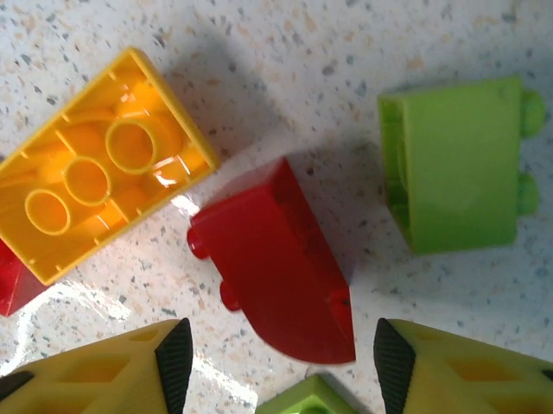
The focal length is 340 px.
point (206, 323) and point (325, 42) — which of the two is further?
point (206, 323)

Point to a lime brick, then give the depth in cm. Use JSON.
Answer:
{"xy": [454, 169], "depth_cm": 6.1}

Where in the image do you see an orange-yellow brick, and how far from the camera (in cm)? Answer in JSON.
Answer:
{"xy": [103, 198], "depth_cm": 8.4}

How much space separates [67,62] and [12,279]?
6.7 cm

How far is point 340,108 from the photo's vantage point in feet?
0.29

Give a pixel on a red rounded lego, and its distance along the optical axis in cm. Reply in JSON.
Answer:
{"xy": [276, 276], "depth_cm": 7.4}

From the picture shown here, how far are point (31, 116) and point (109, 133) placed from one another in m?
0.04

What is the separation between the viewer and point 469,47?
81mm

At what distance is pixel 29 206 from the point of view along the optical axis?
88 millimetres

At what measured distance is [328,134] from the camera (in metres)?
0.09

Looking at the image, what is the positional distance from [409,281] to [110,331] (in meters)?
0.11

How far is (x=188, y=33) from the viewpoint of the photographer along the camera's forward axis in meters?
0.09

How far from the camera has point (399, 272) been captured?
10.3 centimetres

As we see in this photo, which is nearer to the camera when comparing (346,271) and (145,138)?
(145,138)

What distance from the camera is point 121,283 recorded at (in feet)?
0.39

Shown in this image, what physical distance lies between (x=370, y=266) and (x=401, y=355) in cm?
3.3

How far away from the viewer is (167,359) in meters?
0.07

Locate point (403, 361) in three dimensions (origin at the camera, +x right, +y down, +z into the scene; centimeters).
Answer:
(2.8, 3.3, 7.4)

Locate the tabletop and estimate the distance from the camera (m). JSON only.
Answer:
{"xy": [284, 78], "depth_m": 0.089}

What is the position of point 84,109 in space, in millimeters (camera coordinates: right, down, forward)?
(-46, -24, 80)

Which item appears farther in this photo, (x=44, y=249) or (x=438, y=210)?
(x=44, y=249)
